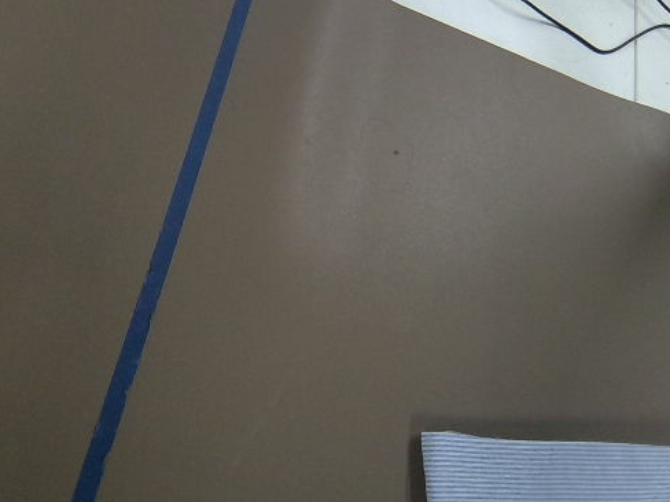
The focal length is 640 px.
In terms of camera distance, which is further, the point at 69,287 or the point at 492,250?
the point at 492,250

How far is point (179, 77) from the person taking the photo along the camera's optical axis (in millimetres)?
373

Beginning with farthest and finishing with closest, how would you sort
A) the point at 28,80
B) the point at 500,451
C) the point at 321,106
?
the point at 321,106
the point at 500,451
the point at 28,80

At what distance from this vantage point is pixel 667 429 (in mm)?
421

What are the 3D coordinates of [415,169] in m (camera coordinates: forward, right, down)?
(0.412, 0.052, -0.053)

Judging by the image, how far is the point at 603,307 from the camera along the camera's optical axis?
17.01 inches

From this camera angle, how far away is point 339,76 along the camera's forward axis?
413mm

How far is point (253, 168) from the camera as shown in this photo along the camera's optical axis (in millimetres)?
372

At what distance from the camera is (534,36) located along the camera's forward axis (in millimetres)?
643

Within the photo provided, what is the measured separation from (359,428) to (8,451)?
0.173m

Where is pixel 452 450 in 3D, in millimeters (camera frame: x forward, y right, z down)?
(363, 66, 112)

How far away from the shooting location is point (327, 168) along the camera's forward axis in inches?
15.33

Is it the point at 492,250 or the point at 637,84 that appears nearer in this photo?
the point at 492,250

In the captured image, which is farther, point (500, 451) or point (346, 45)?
point (346, 45)

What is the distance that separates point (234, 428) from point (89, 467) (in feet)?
0.230

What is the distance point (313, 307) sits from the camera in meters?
0.360

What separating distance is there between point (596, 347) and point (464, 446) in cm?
12.0

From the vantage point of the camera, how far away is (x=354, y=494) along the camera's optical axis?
0.338 m

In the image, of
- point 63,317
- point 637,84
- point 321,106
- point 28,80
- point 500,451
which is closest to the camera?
point 63,317

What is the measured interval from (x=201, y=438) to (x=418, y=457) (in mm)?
120

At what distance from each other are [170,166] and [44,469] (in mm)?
166

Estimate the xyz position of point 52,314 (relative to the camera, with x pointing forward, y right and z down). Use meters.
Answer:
(0.311, -0.139, 0.031)

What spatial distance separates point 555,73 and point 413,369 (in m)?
0.260
